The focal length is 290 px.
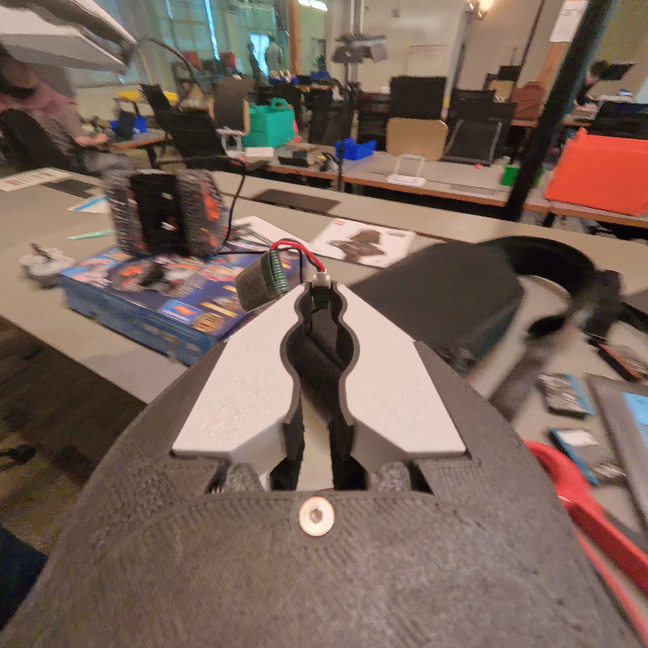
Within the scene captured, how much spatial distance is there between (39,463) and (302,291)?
67.93 inches

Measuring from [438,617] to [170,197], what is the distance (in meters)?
0.52

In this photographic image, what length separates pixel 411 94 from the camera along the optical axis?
4.995ft

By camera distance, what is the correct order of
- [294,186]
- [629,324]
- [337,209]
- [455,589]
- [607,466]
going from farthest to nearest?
[294,186], [337,209], [629,324], [607,466], [455,589]

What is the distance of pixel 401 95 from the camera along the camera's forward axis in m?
1.55

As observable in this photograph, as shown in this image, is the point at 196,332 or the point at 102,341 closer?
the point at 196,332

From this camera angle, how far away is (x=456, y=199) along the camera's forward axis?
1.79 m

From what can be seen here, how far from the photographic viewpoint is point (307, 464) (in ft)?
0.98

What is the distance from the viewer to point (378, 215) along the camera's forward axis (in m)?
0.75

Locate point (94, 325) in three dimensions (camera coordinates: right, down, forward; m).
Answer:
(-0.352, 0.001, 0.447)

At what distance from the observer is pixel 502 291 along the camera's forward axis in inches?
15.75

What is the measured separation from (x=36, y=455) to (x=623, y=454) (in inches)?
72.65

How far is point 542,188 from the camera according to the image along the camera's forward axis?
5.728 ft

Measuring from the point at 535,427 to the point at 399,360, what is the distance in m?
0.33

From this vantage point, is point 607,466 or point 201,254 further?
point 201,254

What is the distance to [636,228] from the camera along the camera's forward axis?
6.310 ft

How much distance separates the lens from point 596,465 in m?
0.29

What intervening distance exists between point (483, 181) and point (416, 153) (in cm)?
46.9

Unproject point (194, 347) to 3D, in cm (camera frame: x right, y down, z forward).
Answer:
(-16.2, 2.9, 36.8)

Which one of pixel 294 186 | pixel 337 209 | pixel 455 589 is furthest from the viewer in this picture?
pixel 294 186

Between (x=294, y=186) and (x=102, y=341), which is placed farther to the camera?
(x=294, y=186)

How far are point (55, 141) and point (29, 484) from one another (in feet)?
9.12

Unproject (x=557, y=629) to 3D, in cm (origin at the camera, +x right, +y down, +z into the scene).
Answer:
(3.1, 4.0, 4.1)
